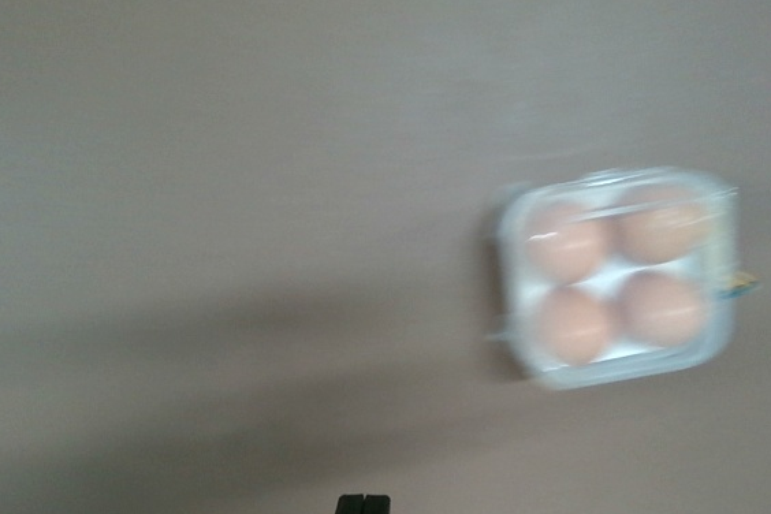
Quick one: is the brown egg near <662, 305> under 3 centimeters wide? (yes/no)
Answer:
No.
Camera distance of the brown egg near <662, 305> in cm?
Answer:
27.1 centimeters.
